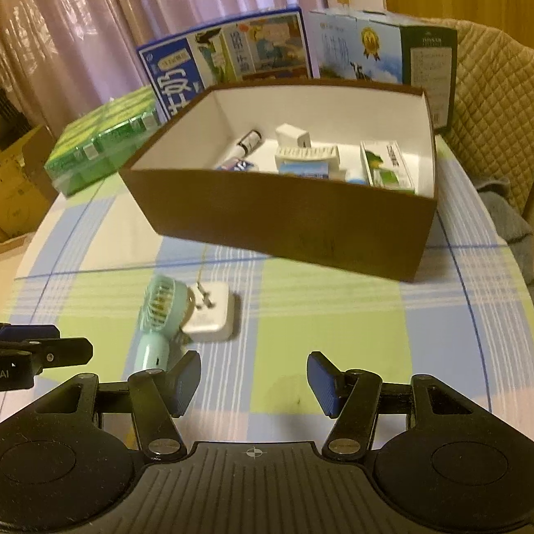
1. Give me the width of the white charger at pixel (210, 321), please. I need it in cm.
4.2 centimeters
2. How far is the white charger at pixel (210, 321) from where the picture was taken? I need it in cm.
29.1 centimeters
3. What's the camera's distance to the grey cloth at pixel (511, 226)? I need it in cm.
49.7 centimeters
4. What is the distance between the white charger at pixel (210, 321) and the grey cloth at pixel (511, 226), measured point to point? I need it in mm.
670 millimeters
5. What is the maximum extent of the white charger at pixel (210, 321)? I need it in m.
0.061 meters
